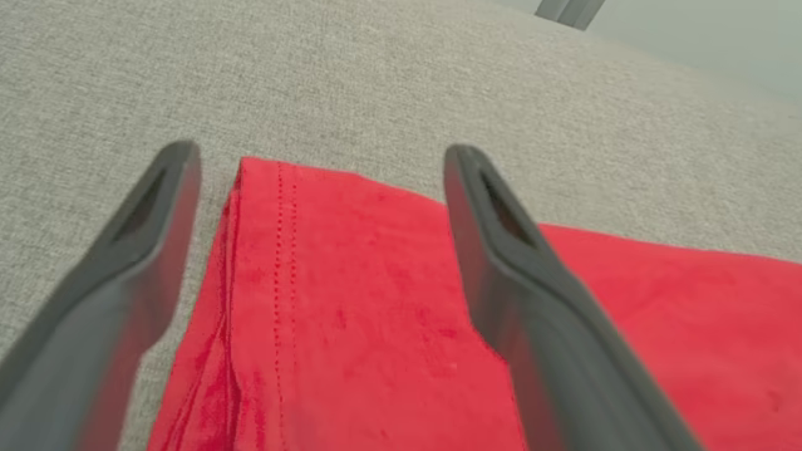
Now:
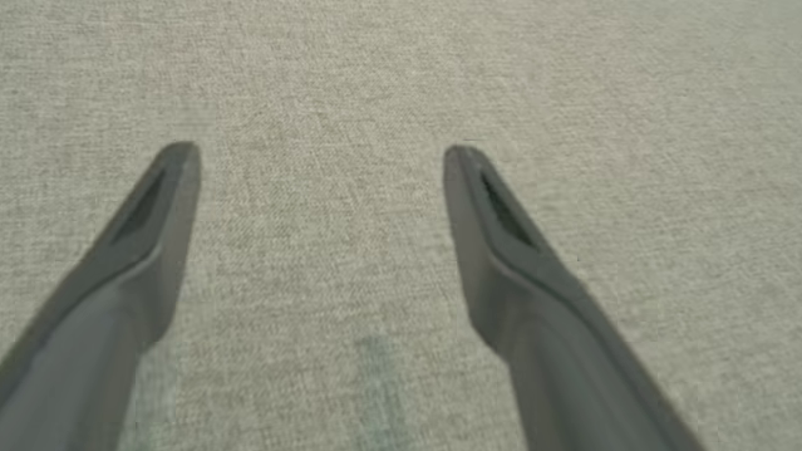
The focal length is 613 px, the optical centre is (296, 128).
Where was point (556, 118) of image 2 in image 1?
[765, 240]
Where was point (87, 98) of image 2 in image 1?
[459, 135]
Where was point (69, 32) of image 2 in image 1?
[442, 91]
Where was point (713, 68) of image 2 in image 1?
out of view
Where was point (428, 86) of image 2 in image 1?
[673, 190]
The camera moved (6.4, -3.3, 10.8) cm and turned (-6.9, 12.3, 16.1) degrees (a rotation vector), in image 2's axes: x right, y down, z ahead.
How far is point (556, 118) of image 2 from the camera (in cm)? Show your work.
In image 1: (765, 240)
Lens distortion: too large to triangulate
Depth by eye: about 20.5 cm
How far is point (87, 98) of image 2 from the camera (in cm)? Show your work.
In image 1: (459, 135)
Lens distortion: small
Corrected for the turn = (459, 135) rotated by (6.9, -12.3, -16.1) degrees = (312, 36)
Parallax in x = 312 - 87 = 225 px
Pixels from centre = 312 - 296 = 16 px
Depth = (focal length * move right - pixels from centre * move ahead) / parallax = (613 * 6.4 - 16 * 10.8) / 225 = (3923.2 - 172.8) / 225 = 3750.4 / 225 = 16.7 cm
